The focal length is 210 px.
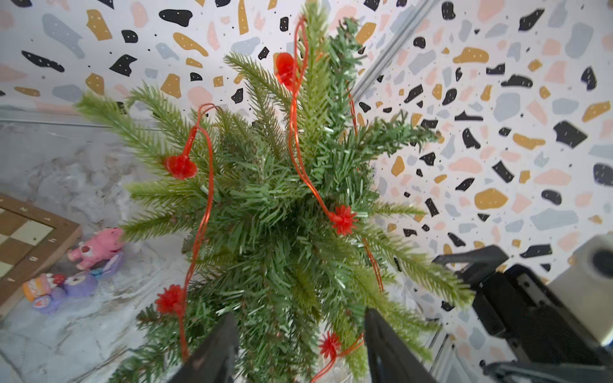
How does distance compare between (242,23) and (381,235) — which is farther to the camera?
(242,23)

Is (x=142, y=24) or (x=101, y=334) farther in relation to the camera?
(x=142, y=24)

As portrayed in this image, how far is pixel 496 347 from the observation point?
592 millimetres

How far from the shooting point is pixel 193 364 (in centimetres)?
6.4

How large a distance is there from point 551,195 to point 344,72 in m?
0.673

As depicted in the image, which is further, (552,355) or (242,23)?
(242,23)

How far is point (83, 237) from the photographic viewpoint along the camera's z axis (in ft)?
1.044

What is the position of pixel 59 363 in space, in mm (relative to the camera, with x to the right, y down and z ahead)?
(-287, 181, 252)

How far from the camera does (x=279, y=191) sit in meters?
0.147

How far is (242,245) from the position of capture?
147mm

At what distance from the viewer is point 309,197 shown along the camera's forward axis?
167mm

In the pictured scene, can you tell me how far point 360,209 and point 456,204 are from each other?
599 millimetres

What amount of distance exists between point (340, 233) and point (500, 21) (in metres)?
0.684

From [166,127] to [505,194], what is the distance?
28.72 inches

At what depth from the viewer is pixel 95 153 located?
383 mm

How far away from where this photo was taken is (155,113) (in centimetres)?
15.4

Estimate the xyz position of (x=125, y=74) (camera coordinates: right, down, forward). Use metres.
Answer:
(-0.332, -0.219, 0.404)
